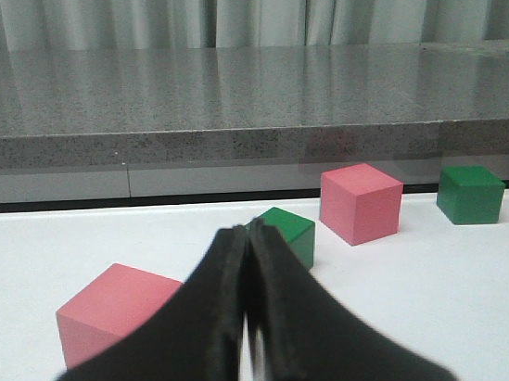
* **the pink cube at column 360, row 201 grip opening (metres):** 0.081
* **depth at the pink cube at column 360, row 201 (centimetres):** 45.1
